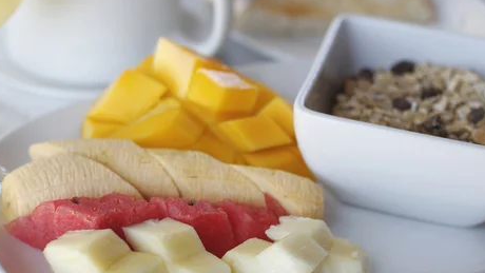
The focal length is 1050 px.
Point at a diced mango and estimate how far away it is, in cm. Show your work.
Location: (163, 128)
Endpoints: (111, 134), (201, 124)
Span in pixels = √((201 − 111)² + (134 − 124)²) = 91 px
True span ≈ 4.7 cm
Depth = focal length × true span ÷ span in pixels = 1050 × 4.7 ÷ 91 = 54.2 cm
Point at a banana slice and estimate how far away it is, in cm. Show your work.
Location: (116, 162)
Endpoints: (32, 144), (176, 186)
Span in pixels = √((176 − 32)² + (186 − 144)²) = 150 px
True span ≈ 7.2 cm
Depth = focal length × true span ÷ span in pixels = 1050 × 7.2 ÷ 150 = 50.4 cm
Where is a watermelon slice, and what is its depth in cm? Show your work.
Location: (138, 211)
Endpoints: (5, 226), (286, 213)
Span in pixels = √((286 − 5)² + (226 − 213)²) = 281 px
True span ≈ 12.6 cm
Depth = focal length × true span ÷ span in pixels = 1050 × 12.6 ÷ 281 = 47.1 cm
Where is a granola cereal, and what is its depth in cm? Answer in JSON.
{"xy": [433, 102], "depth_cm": 55.4}
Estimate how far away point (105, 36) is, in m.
0.62
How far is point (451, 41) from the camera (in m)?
0.59
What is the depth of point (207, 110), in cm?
54.8
